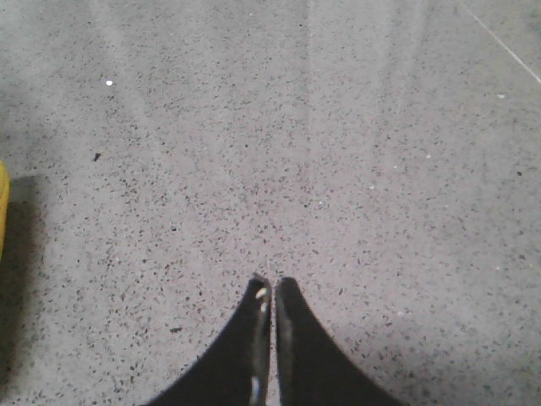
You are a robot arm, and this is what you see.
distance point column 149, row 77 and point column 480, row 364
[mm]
About 329 mm.
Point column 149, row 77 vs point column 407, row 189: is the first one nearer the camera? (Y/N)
N.
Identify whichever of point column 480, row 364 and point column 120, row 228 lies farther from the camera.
Point column 120, row 228.
